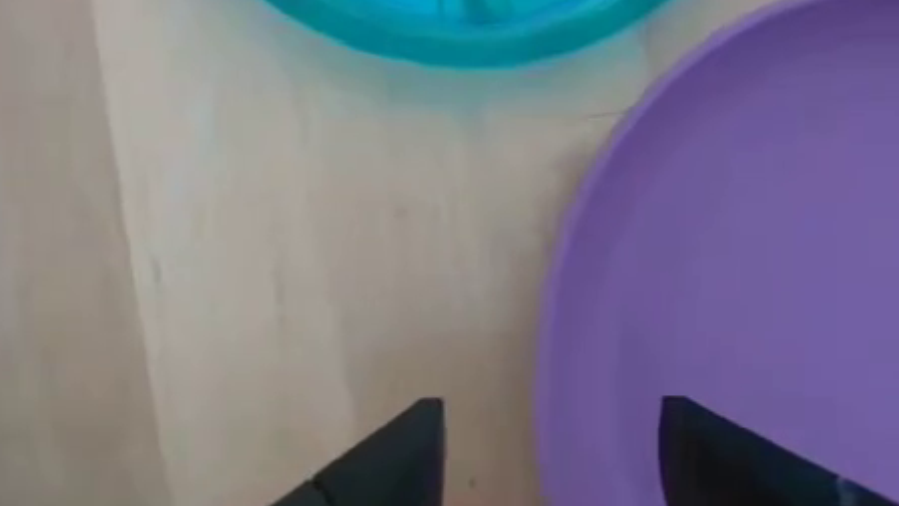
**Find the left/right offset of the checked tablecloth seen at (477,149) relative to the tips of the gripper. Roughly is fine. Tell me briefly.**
There isn't a checked tablecloth in this view.

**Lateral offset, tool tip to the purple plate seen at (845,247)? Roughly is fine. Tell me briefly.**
Best guess: 80 mm right.

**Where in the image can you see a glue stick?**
I can't see the glue stick here.

